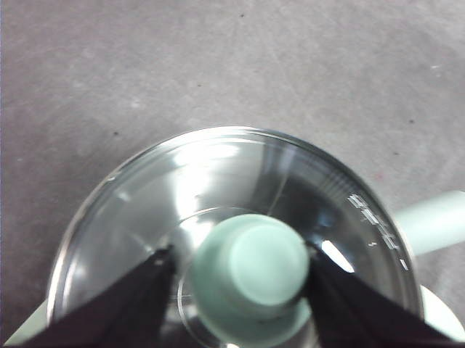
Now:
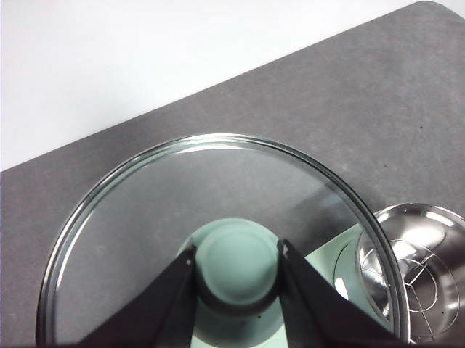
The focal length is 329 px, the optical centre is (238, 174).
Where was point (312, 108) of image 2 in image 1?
[69, 21]
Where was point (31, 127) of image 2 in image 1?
out of view
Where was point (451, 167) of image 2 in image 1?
[292, 62]
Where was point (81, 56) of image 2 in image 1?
out of view
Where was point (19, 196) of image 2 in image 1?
out of view
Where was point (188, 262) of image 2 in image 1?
on the gripper
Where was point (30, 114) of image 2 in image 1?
out of view
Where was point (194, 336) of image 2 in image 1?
moved
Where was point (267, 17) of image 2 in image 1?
out of view
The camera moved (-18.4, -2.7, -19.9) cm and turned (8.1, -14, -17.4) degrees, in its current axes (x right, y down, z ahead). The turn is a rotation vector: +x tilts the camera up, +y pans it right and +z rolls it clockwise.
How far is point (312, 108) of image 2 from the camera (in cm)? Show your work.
Same point in image 1: (69, 21)
Lens distortion: small
Corrected for the turn = (69, 21) rotated by (-8.1, 14, 17.4) degrees = (205, 56)
Parallax in x = 205 - 312 = -107 px
Pixels from centre = 205 - 238 = -33 px
Depth = (focal length * move right - pixels from centre * move ahead) / parallax = (329 * (-18.4) - (-33) * (-19.9)) / (-107) = (-6053.6 - 656.7) / (-107) = -6710.3 / (-107) = 62.7 cm
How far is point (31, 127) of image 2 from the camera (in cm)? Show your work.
Same point in image 1: out of view, so can't triangulate
Estimated depth: about 49.7 cm
